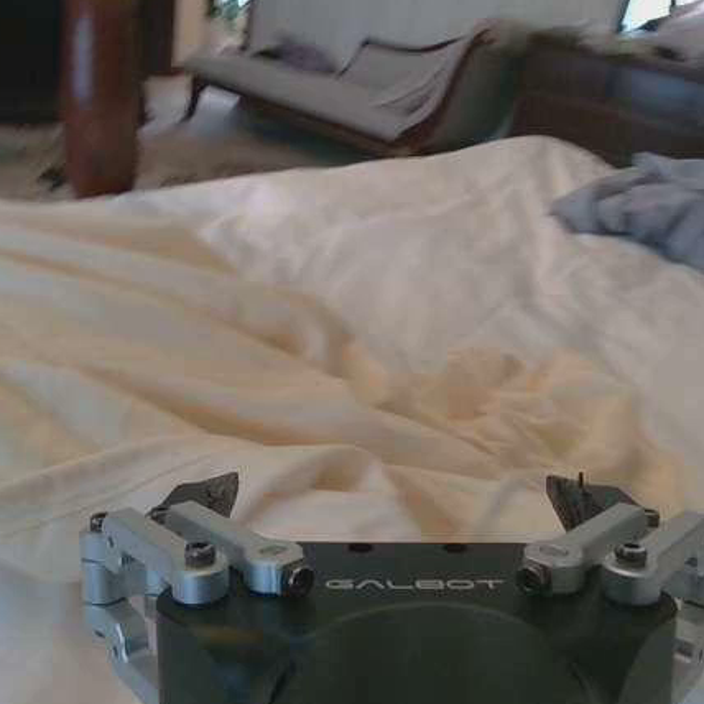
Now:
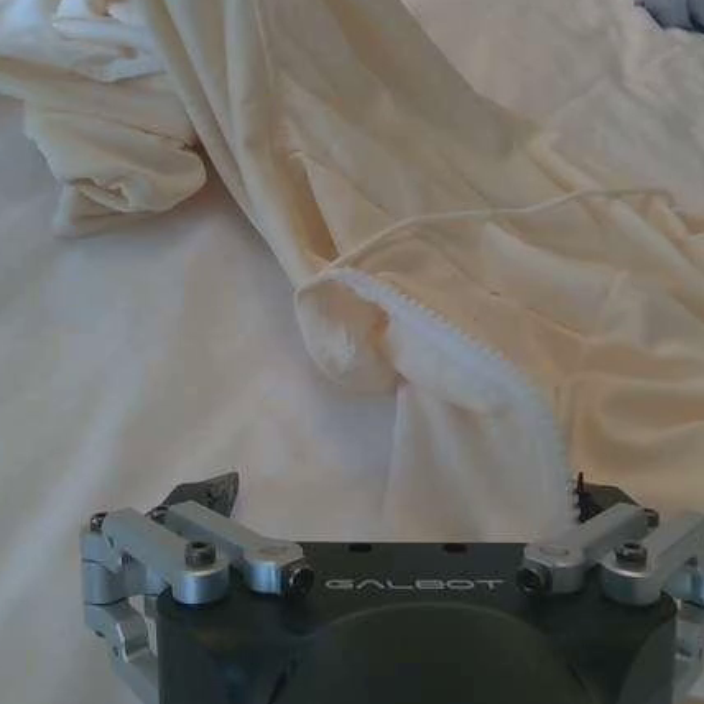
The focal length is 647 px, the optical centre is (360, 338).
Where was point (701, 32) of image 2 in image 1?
[609, 235]
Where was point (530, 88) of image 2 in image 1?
[440, 315]
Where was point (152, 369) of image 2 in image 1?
[24, 680]
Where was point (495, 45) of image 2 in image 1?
[410, 274]
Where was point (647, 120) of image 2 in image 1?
[551, 337]
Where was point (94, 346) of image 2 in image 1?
out of view
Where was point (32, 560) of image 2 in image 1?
out of view
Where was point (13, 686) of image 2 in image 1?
out of view
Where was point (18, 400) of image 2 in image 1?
out of view
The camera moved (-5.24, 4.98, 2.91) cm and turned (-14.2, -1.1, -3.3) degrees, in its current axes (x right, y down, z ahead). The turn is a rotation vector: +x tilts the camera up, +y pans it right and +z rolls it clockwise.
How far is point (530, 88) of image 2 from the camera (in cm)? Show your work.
Match in image 1: (440, 315)
Lens distortion: small
With the camera's turn undone = (440, 315) rotated by (14.2, 1.1, 3.3) degrees = (462, 155)
Parallax in x = 462 - 530 = -68 px
Pixels from centre = 462 - 360 = 102 px
Depth = (focal length × move right - pixels from centre × move ahead) / parallax = (647 × (-5.24) - 102 × 2.91) / (-68) = (-3390.28 - 296.82) / (-68) = -3687.1 / (-68) = 54.2 cm
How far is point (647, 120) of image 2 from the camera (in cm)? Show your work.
Match in image 1: (551, 337)
Lens distortion: small
With the camera's turn undone = (551, 337) rotated by (14.2, 1.1, 3.3) degrees = (575, 185)
Parallax in x = 575 - 647 = -72 px
Pixels from centre = 575 - 360 = 215 px
Depth = (focal length × move right - pixels from centre × move ahead) / parallax = (647 × (-5.24) - 215 × 2.91) / (-72) = (-3390.28 - 625.65) / (-72) = -4015.93 / (-72) = 55.8 cm
